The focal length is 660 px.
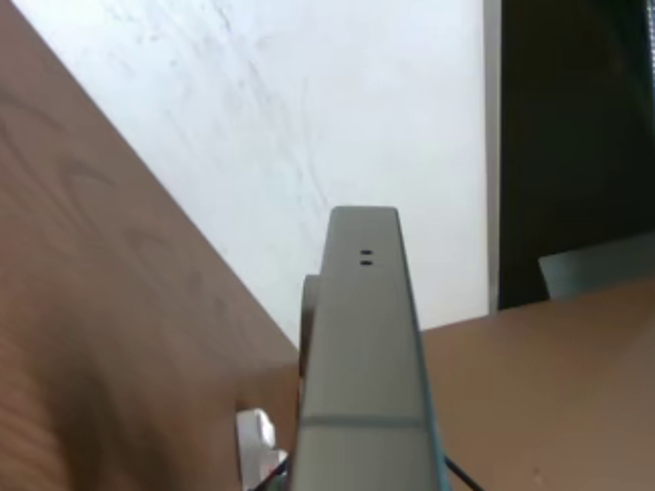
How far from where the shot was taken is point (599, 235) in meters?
1.02

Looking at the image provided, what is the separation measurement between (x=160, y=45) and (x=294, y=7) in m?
0.12

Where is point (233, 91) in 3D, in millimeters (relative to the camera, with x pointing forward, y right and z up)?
(629, -87, 143)

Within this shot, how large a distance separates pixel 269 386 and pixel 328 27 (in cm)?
55.6

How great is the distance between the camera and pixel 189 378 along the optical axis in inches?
26.19

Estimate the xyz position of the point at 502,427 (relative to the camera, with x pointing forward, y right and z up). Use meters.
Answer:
(1.078, 0.296, -0.307)

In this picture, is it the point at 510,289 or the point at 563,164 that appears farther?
the point at 510,289

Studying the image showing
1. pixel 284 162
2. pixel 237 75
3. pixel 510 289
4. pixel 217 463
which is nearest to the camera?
pixel 237 75

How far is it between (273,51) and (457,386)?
0.74m

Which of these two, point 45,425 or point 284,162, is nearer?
point 45,425

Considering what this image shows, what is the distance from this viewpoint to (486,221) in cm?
91.5

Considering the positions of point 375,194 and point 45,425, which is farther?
point 375,194

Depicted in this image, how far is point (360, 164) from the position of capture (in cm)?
75.7

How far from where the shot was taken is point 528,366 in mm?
1120

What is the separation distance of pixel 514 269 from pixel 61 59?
0.75 m

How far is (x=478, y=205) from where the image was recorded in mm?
874

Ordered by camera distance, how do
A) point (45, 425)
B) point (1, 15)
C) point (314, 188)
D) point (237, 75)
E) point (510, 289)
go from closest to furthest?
point (45, 425), point (1, 15), point (237, 75), point (314, 188), point (510, 289)

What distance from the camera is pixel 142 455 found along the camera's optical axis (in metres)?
0.53

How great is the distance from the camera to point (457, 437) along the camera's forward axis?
1.09 metres

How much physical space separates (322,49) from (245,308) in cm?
44.4

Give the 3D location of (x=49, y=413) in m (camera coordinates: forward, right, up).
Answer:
(0.421, -0.176, -0.107)

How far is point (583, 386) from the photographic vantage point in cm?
107.8

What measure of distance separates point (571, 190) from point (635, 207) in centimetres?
14.4
